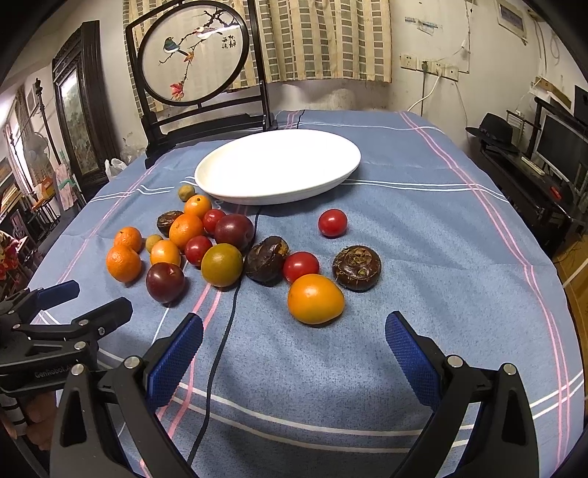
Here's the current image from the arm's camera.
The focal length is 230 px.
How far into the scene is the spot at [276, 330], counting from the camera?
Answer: Around 16.5 centimeters.
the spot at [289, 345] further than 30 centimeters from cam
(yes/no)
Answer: no
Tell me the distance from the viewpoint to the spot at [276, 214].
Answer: 26.5 centimeters or so.
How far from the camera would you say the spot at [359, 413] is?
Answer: I'd say 11.4 centimeters.
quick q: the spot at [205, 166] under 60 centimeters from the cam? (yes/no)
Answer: yes
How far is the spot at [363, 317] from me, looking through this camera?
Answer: 16.5 centimeters.
